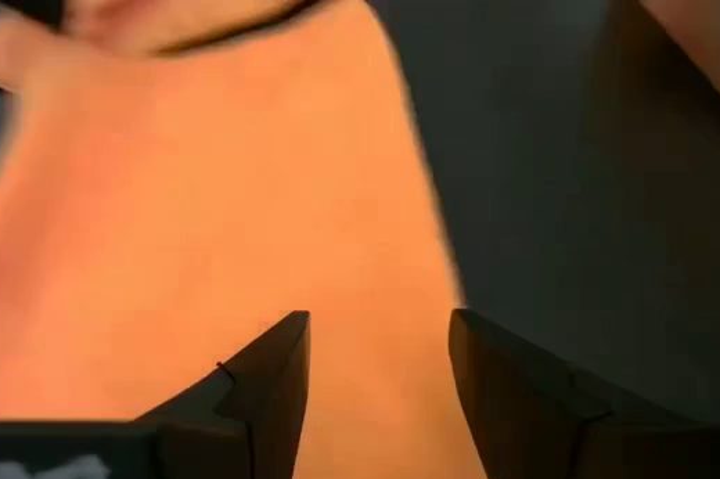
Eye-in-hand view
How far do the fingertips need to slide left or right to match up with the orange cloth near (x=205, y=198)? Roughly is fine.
7cm to the left
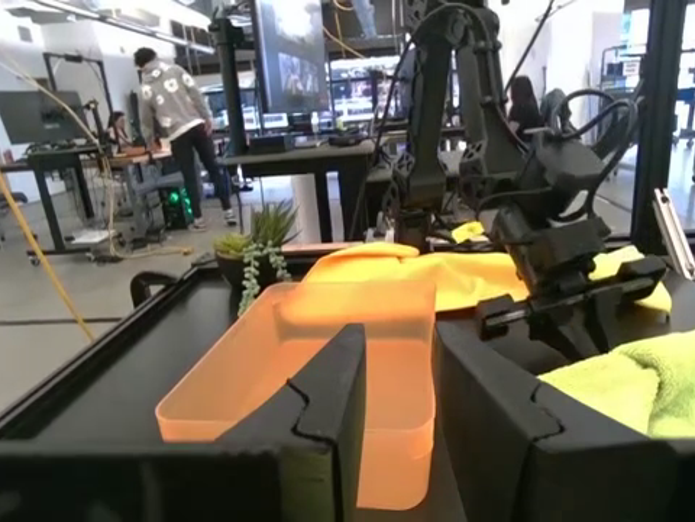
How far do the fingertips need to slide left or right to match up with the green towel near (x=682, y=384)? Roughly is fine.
23cm to the right
